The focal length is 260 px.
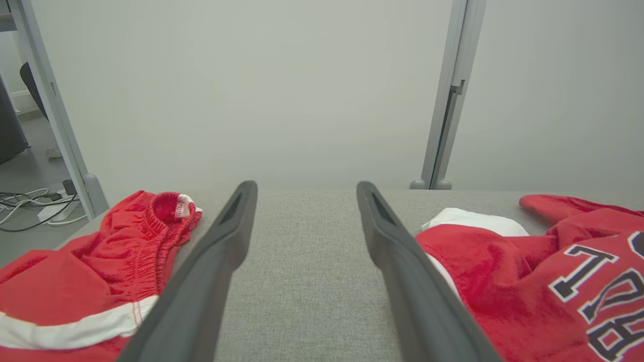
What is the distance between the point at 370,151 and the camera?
2.275 ft

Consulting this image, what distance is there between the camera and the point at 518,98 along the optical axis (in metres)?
0.621

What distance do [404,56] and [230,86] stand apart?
0.415m

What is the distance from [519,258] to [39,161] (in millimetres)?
2147

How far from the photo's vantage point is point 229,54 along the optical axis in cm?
59.2

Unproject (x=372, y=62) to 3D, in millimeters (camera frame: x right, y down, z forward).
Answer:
(117, -272, 594)

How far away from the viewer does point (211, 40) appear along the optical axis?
57.9 centimetres

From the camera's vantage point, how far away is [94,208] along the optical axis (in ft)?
2.665

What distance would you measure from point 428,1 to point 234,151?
57.8 centimetres

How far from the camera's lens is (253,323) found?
8.50 inches

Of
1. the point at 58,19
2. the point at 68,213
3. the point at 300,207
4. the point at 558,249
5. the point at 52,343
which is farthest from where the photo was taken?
the point at 68,213

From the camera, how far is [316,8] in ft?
1.798

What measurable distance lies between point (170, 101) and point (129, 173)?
27.6 cm

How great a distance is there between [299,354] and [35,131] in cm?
282.9

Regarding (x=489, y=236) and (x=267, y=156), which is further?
(x=267, y=156)

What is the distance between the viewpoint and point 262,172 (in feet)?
2.407

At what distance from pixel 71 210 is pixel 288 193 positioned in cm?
111.8

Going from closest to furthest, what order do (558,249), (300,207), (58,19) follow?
(558,249)
(300,207)
(58,19)

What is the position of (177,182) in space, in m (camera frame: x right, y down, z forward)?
(-0.422, 0.004, 0.755)

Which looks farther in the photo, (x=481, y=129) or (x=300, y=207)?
(x=481, y=129)

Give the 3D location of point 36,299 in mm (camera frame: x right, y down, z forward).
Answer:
(-234, 97, 198)

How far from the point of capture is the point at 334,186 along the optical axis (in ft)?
2.439
